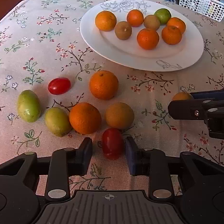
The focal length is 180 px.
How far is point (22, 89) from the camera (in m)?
0.205
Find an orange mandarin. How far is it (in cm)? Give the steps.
Position in the image: (85, 118)
Endpoints: (76, 104), (94, 132)
Span in pixels = √((94 - 76)² + (132 - 104)²) = 33 px
Real span ≈ 3.2 cm
Distance = focal length · real span / span in pixels = 180 · 3.2 / 33 = 17.5 cm
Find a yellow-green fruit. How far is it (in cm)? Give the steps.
Position in the image: (57, 121)
Endpoints: (52, 107), (62, 136)
Span in pixels = √((62 - 52)² + (136 - 107)²) = 31 px
Real span ≈ 3.0 cm
Distance = focal length · real span / span in pixels = 180 · 3.0 / 31 = 17.4 cm
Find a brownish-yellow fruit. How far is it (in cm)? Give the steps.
Position in the image: (119, 115)
Endpoints: (105, 111), (133, 120)
Span in pixels = √((133 - 105)² + (120 - 111)²) = 29 px
Real span ≈ 2.8 cm
Distance = focal length · real span / span in pixels = 180 · 2.8 / 29 = 17.4 cm
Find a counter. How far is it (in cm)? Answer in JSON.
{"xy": [222, 74], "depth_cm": 24.5}
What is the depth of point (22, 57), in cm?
24.0
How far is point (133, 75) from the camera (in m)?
0.229
